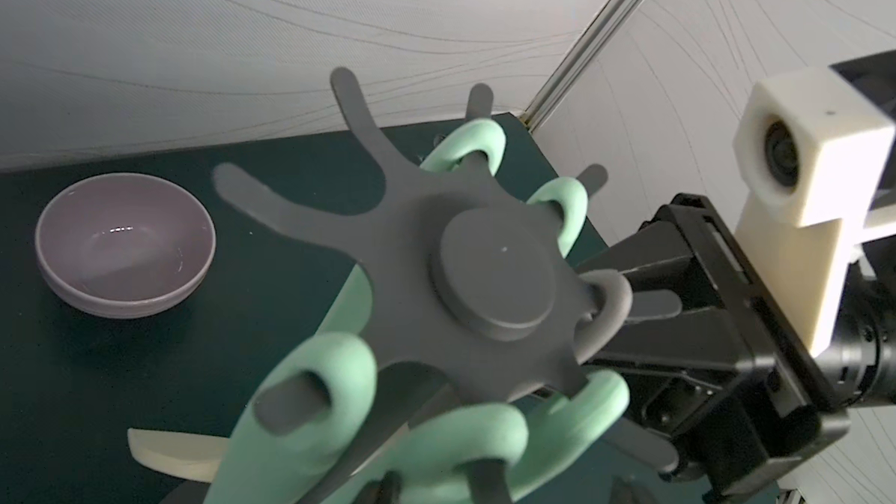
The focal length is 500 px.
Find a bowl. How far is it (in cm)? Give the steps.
Location: (123, 229)
Edge pixels: (124, 172), (124, 318)
Apparent span = 318 − 172 = 146 px
True span ≈ 11.8 cm
Depth = focal length × true span ÷ apparent span = 500 × 11.8 ÷ 146 = 40.4 cm
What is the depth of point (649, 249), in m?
0.20
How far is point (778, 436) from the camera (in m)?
0.17
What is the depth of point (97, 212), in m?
0.41
